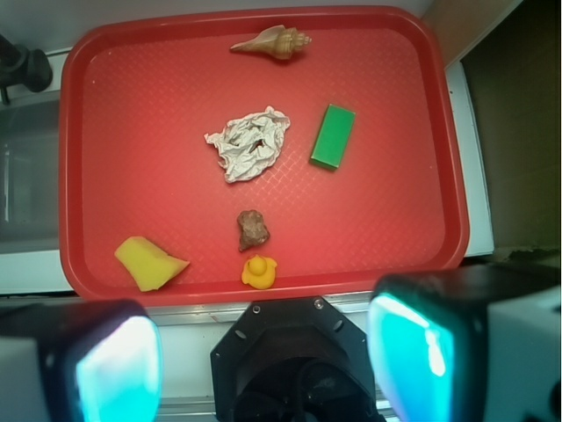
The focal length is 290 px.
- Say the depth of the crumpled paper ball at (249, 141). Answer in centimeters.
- ~32.8cm.
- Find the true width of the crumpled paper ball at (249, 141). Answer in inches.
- ~3.5in.
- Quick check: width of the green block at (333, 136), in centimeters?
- ~3.3cm.
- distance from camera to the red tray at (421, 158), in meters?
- ~0.338m.
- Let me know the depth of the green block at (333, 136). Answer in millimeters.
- ~329mm.
